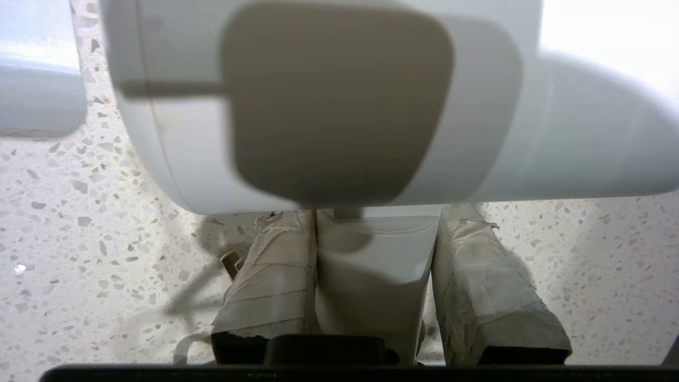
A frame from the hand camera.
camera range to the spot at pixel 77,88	13.1 cm.
